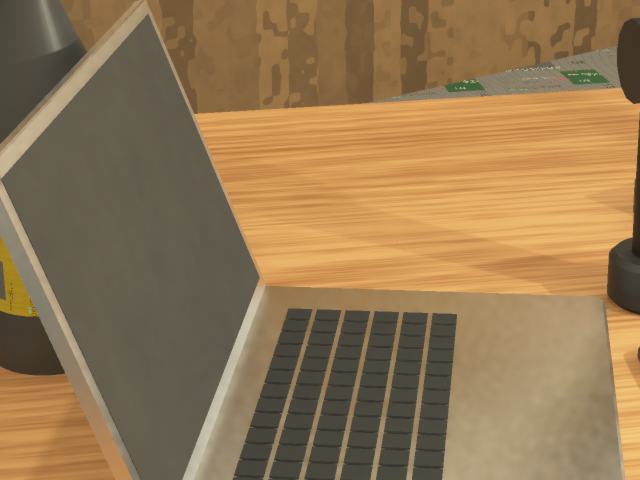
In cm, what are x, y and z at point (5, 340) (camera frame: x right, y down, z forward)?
(-19.6, 6.3, 104.7)

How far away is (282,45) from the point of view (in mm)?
3592

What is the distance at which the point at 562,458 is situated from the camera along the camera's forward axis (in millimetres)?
913

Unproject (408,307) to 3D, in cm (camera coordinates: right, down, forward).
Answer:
(5.8, 4.5, 110.9)

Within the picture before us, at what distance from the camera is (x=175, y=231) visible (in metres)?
0.995

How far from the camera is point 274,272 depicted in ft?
3.940

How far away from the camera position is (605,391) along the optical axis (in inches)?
38.93

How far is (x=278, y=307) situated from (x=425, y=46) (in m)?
2.785

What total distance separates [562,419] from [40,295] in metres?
0.328

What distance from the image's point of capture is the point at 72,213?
2.778 ft

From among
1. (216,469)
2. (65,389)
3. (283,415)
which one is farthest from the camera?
(65,389)

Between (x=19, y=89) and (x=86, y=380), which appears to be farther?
(x=19, y=89)

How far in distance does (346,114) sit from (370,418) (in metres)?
0.644

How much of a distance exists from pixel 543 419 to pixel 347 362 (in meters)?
0.135

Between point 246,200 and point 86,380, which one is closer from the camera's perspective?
point 86,380

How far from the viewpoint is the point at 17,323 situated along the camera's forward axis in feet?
3.401

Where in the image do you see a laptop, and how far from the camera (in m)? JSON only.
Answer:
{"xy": [257, 353], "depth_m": 1.044}

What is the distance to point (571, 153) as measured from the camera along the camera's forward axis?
4.746 ft
